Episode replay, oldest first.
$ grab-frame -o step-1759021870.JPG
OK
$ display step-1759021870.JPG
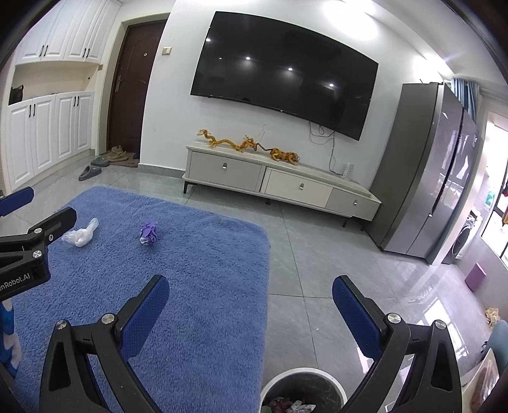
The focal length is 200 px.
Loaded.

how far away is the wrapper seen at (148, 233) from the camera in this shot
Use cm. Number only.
34.1
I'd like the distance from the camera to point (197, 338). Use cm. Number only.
23.5
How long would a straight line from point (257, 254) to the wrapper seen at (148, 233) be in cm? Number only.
23.0
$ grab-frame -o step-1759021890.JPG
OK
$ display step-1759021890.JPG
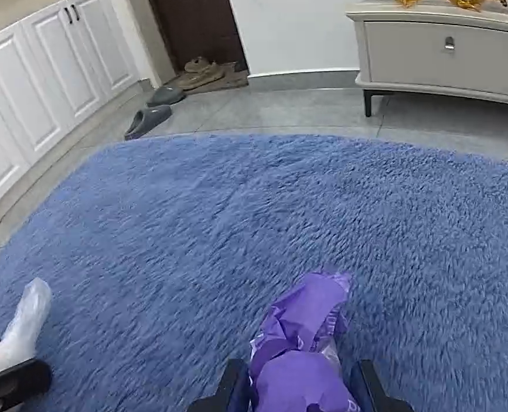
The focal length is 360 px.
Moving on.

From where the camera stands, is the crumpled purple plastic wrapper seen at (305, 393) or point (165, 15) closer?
crumpled purple plastic wrapper seen at (305, 393)
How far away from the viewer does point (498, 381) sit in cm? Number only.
9.4
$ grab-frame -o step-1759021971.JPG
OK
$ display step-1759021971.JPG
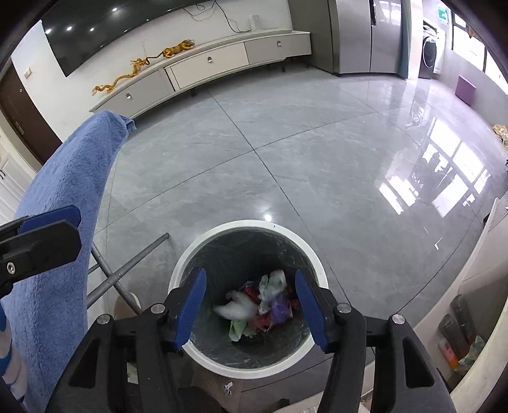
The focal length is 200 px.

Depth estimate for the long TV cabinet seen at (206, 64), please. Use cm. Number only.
105.0
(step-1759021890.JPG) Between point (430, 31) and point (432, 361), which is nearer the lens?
point (432, 361)
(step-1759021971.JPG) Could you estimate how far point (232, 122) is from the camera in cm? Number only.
96.9
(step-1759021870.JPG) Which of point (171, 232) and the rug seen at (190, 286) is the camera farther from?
point (171, 232)
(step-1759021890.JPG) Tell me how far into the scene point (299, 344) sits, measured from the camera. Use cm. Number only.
10.7
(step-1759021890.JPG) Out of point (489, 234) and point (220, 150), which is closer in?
point (489, 234)
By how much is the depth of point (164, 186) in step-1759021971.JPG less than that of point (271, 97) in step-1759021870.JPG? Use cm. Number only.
56.2
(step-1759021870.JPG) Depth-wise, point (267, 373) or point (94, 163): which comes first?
point (267, 373)
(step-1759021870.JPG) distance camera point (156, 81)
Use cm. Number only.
130.9
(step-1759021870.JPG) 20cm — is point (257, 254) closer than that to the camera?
nope
